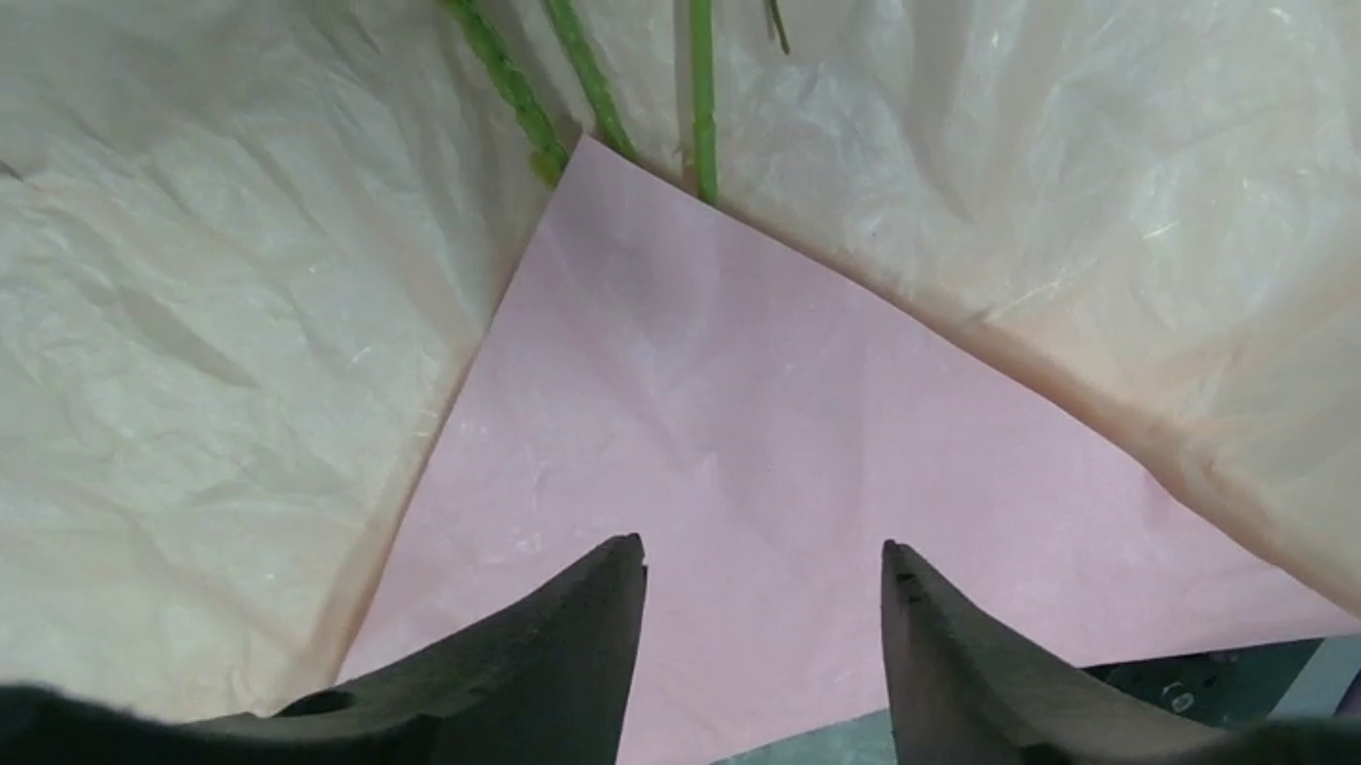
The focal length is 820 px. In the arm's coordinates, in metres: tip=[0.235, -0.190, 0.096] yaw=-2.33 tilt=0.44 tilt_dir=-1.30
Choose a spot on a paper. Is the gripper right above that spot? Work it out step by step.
Paper: pixel (714, 408)
Spot straight below the gripper: (696, 372)
Gap right in the image ~ 0.005 m
Gap up in the image ~ -0.011 m
Image right, in the arm's axes = (cos(yaw), sin(yaw)) = (cos(-2.33), sin(-2.33)) = (-0.688, -0.725)
Image up, in the arm's axes = (-sin(yaw), cos(yaw)) = (0.725, -0.688)
Move = gap right * image right + gap up * image up = 0.005 * (-0.688, -0.725) + (-0.011) * (0.725, -0.688) = (-0.011, 0.004) m
Goal = tip + move = (0.235, -0.190) + (-0.011, 0.004) = (0.224, -0.186) m
Distance to move = sqrt((-0.011)**2 + 0.004**2) = 0.012 m
Lined up (within 0.02 m)? 0.012 < 0.02, so yes
